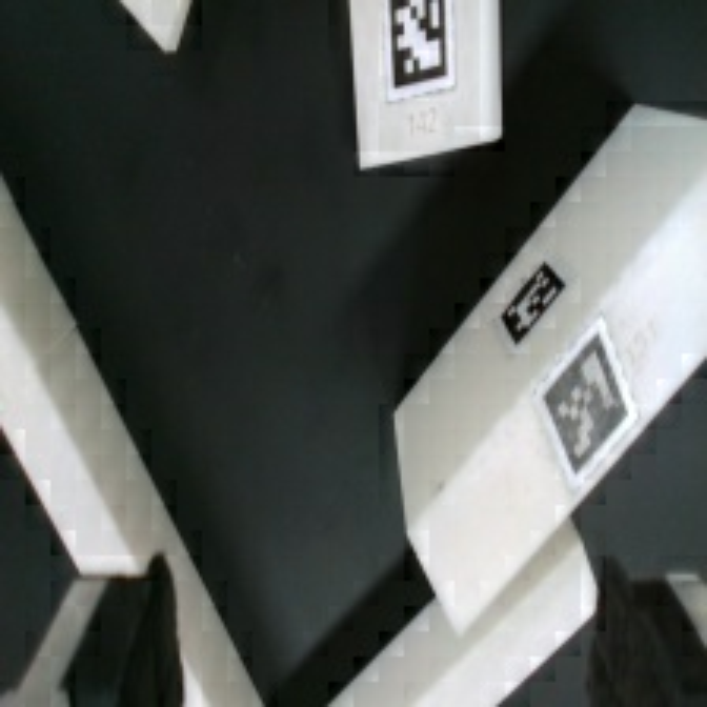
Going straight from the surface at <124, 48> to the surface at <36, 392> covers 8.2 centimeters.
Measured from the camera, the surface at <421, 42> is 18.4 centimeters away.
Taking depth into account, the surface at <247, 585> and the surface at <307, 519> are 3.5 centimeters apart.
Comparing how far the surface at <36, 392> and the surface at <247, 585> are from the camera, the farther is the surface at <247, 585>.
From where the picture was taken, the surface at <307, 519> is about 23.3 centimeters away.
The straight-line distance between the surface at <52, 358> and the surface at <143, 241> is 4.3 centimeters.
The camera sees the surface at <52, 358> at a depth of 19.8 centimeters.
